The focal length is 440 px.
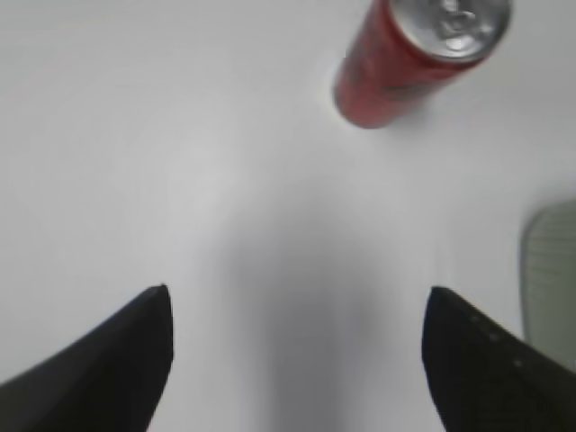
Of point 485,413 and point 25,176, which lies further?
point 25,176

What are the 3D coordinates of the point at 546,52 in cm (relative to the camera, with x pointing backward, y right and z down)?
(-33.9, 19.5, -11.5)

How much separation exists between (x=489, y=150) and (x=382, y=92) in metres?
0.127

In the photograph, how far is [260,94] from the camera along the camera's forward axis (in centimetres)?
33.3

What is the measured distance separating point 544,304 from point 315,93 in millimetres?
226

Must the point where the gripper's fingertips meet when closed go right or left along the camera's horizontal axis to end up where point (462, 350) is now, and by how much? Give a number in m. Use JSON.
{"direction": "right", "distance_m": 0.035}

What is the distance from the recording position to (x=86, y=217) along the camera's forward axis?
1.074ft

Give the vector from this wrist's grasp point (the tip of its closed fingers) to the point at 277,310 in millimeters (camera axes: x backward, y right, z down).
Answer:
(-209, -12, 48)

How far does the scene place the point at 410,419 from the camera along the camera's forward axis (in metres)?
0.328

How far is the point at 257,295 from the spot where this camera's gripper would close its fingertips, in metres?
0.214

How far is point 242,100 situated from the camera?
1.091 feet

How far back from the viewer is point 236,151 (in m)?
0.331

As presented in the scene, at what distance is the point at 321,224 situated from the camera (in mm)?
332

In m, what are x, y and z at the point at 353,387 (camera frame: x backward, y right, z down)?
(-0.329, 0.046, 0.136)

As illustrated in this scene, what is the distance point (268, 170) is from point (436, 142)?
0.128 metres

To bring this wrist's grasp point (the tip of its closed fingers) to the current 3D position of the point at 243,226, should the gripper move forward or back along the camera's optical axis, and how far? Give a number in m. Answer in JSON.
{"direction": "forward", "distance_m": 0.210}

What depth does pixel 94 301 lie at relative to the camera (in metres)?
0.326

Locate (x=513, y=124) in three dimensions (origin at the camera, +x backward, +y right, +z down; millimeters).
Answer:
(-337, 169, -60)

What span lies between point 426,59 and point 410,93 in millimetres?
37

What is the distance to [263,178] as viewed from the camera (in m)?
0.331

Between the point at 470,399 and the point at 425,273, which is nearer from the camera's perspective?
the point at 470,399

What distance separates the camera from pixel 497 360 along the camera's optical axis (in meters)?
0.082

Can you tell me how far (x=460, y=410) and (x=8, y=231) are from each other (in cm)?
33.5

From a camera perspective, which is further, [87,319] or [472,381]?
[87,319]

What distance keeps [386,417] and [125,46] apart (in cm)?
33.6
